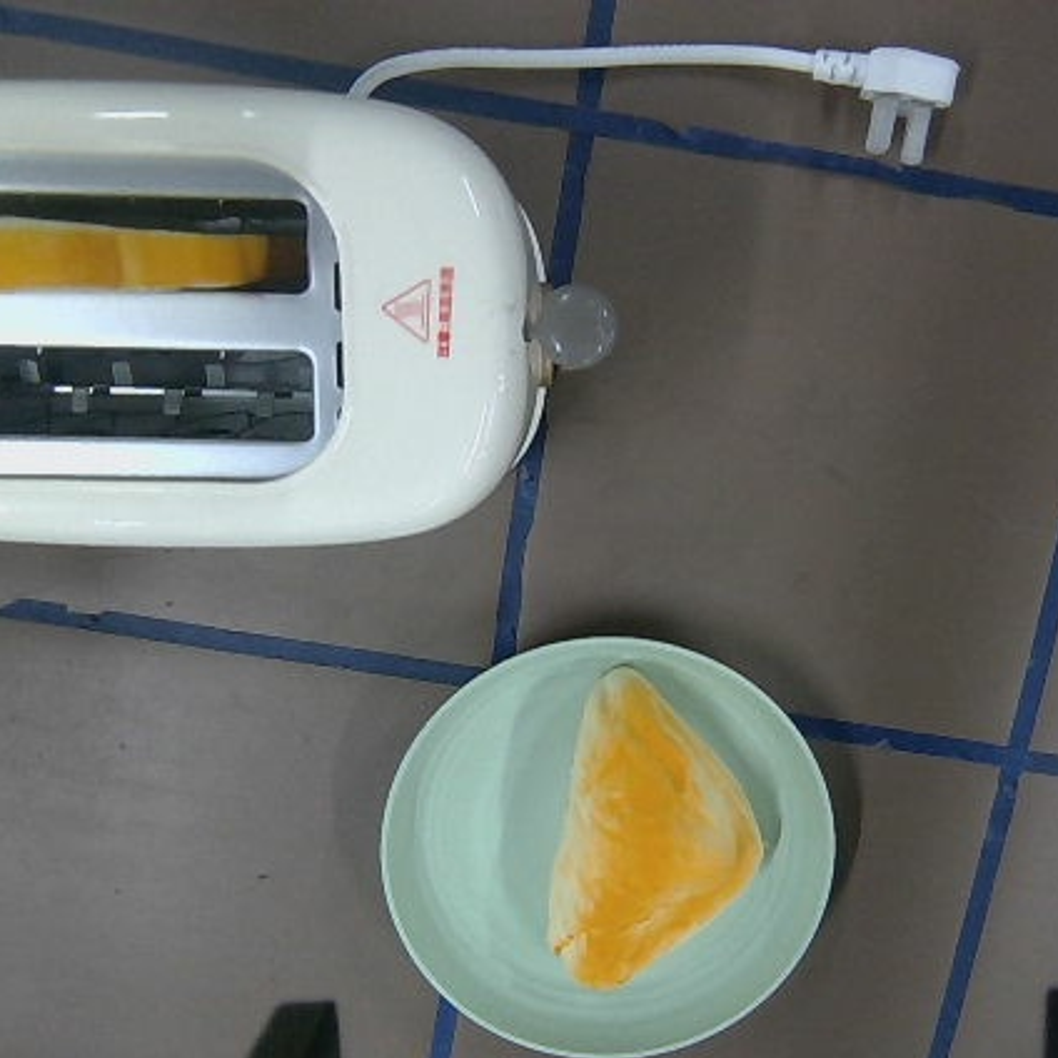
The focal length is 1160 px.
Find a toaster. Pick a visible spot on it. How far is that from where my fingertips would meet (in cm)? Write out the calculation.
Where the fingertips would meet: at (685, 1019), depth ~ 16.0 cm
Toaster: at (340, 400), depth ~ 32.9 cm
Forward = object depth - fingertip depth = 32.9 - 16.0 = 16.9 cm
Right of the fingertips ~ -8.5 cm
Down from the fingertips ~ -11.5 cm
Straight-line distance = sqrt(forward**2 + right**2 + down**2) = sqrt(16.9**2 + (-8.5)**2 + (-11.5)**2) = 22.1 cm
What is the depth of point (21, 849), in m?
0.52
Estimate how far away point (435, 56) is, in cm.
45.1
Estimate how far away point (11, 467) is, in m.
0.33
